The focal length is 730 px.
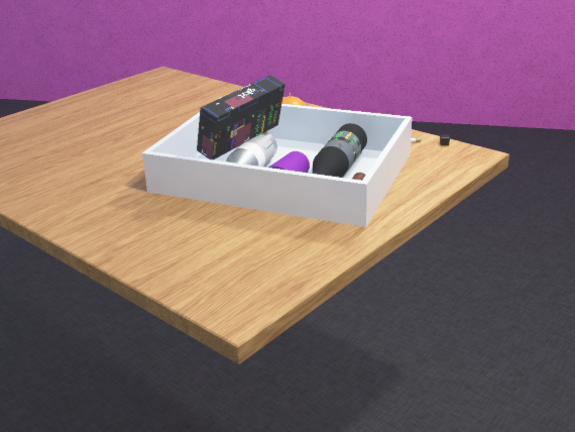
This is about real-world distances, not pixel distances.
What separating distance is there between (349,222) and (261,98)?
0.944 ft

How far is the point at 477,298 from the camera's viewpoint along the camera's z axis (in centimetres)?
242.6

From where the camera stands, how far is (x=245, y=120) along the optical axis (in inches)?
50.21

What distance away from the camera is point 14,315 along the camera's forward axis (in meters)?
2.424

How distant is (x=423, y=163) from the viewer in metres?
1.350

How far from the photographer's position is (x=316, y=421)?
1.959 m

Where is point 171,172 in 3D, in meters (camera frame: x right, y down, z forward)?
(-0.198, -0.075, 1.241)

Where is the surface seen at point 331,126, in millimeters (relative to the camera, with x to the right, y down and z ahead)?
(86, -174, 1414)

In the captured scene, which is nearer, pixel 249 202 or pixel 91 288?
pixel 249 202

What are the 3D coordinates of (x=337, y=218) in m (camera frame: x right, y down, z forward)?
(0.079, 0.004, 1.158)

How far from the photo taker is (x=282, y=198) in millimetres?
1180

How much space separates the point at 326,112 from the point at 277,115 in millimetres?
108

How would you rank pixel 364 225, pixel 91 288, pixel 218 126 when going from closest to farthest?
pixel 364 225, pixel 218 126, pixel 91 288

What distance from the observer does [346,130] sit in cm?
133.6

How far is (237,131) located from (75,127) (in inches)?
19.00

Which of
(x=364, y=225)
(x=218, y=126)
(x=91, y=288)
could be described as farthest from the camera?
(x=91, y=288)

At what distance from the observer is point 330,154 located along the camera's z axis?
1.249 m

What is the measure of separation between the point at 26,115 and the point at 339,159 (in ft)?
2.657

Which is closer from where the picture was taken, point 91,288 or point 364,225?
point 364,225

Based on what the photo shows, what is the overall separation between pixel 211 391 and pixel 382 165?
44.06 inches

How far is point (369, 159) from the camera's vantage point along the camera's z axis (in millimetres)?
1363

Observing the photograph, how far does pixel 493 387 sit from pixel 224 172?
122.0 cm
